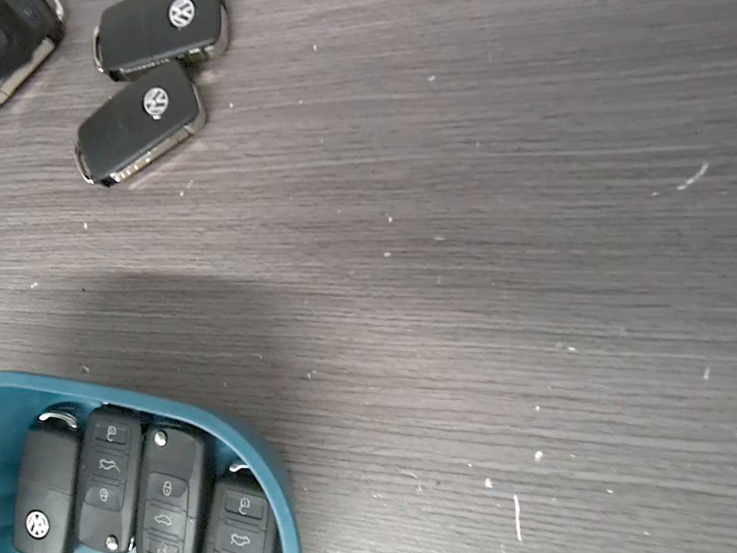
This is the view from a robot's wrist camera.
What depth does the camera see pixel <200, 174> at (centimeters)? Format: JSON

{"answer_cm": 23.2}

What is the depth value of pixel <143, 85> (centimeters)? Format: JSON

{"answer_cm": 22.1}

the camera and pixel <362, 474> less than 11cm apart? Format: JSON

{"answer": false}

From where this photo was taken, how far away is pixel <358, 253> (centimeters)? Format: JSON

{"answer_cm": 22.5}

Give me the direct distance from pixel <200, 174> to pixel <323, 164>. Use centimeters. Format: JSON

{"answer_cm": 6.1}

